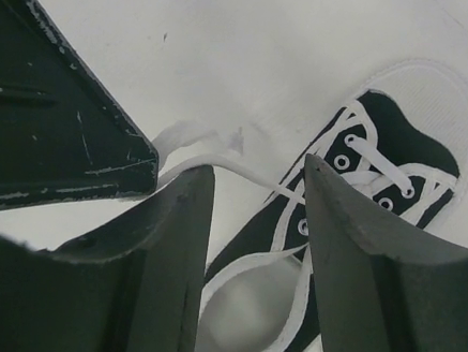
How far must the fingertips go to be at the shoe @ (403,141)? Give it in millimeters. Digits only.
131

